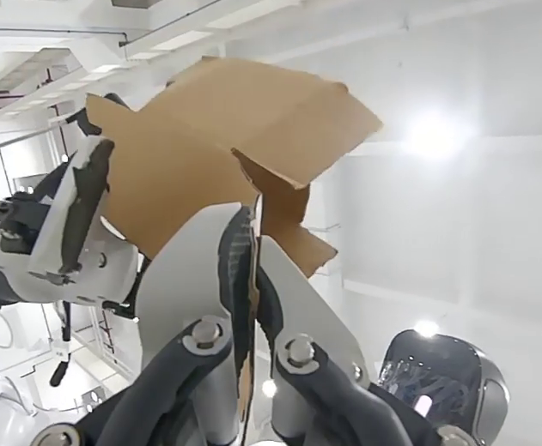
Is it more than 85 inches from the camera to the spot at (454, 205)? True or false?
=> True.
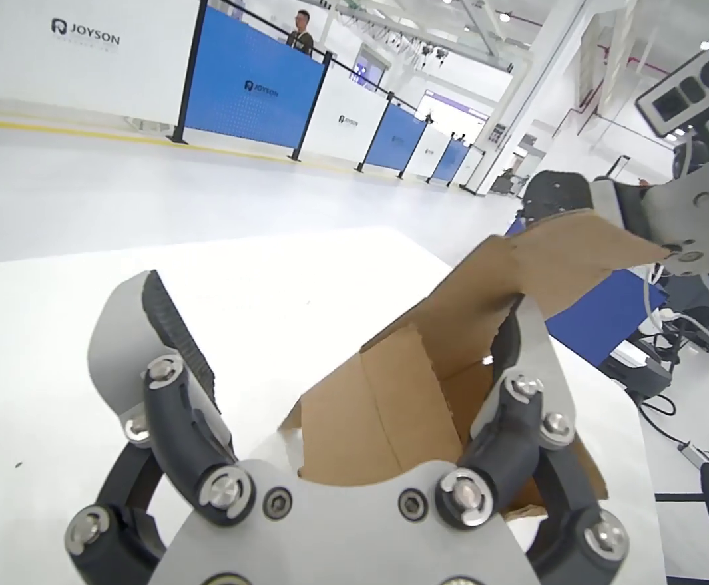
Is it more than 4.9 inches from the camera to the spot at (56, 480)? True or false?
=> True.
